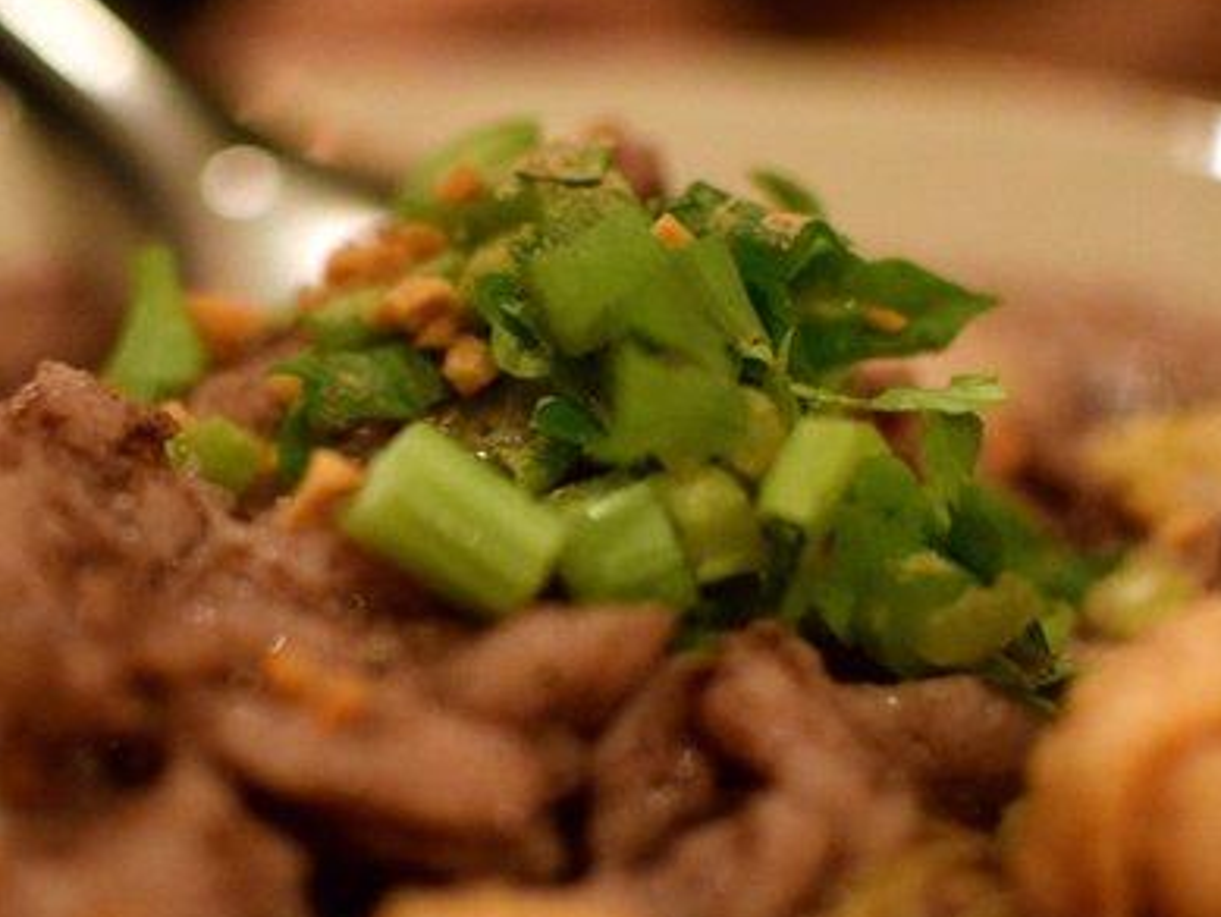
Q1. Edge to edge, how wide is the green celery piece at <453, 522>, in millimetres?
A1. Close to 9 millimetres.

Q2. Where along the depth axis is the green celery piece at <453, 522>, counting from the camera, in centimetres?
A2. I'd estimate 20.8 centimetres.

